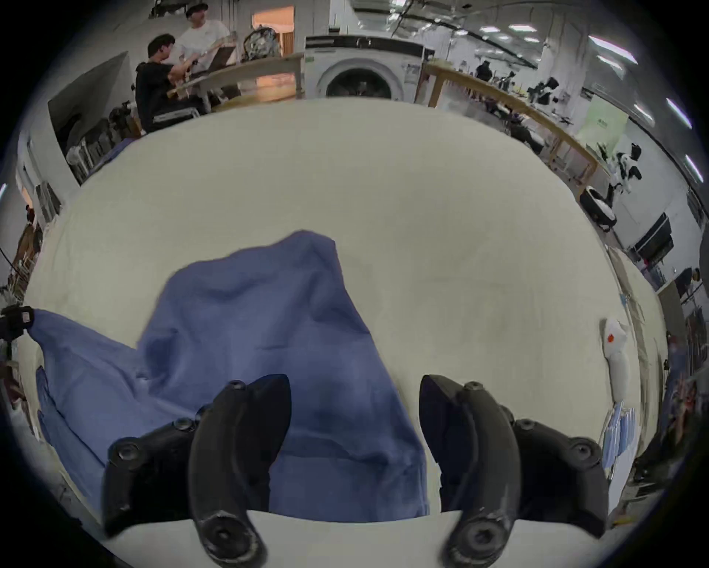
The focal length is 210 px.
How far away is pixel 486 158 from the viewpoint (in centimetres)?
34.6

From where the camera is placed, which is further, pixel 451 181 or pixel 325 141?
pixel 325 141

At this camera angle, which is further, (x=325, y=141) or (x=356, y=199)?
(x=325, y=141)

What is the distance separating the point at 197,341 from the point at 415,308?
0.636 ft

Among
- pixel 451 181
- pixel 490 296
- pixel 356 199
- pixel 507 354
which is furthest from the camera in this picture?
pixel 451 181

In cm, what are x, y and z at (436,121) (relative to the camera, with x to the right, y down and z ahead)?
(22.6, -44.8, 43.6)

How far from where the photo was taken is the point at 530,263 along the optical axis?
207 millimetres

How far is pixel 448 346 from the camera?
156 millimetres

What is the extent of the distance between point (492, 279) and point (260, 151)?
1.266ft

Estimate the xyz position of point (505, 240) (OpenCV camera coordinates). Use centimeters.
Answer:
(19.4, -5.6, 22.1)

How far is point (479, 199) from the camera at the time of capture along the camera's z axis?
0.843 ft

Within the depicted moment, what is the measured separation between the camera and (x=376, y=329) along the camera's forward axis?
0.160 meters

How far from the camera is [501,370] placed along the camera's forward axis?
0.146 meters

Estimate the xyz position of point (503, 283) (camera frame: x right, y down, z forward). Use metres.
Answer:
(0.160, 0.000, 0.189)

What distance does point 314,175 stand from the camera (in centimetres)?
25.2

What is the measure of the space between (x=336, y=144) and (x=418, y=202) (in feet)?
0.600

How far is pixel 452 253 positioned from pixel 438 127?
1.426 feet

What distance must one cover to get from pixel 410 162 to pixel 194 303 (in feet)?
1.116

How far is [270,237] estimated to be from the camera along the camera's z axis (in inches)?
7.75

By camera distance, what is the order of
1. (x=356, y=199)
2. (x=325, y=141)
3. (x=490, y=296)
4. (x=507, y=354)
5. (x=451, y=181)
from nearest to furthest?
(x=507, y=354)
(x=490, y=296)
(x=356, y=199)
(x=451, y=181)
(x=325, y=141)

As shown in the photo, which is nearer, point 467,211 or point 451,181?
point 467,211

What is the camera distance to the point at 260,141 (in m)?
0.309
